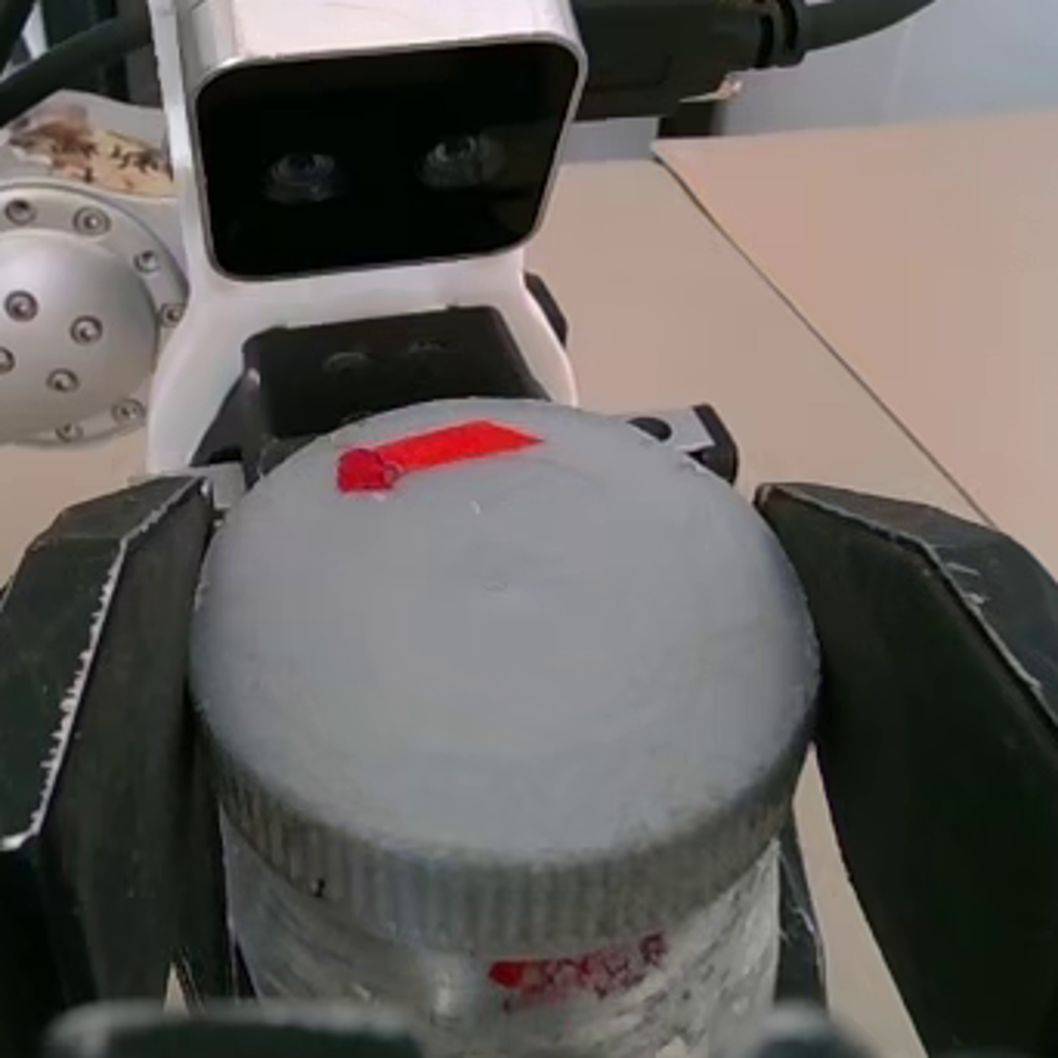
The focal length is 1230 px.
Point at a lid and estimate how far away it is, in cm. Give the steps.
Pixel: (499, 629)
Edges: (193, 675), (815, 675)
Size in pixels = 815 - 193 = 622 px
Physical size ≈ 4.3 cm
Depth = focal length · physical size / size in pixels = 1230 · 4.3 / 622 = 8.5 cm
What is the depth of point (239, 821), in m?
0.084
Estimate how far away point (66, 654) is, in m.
0.069
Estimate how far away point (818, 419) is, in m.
0.482
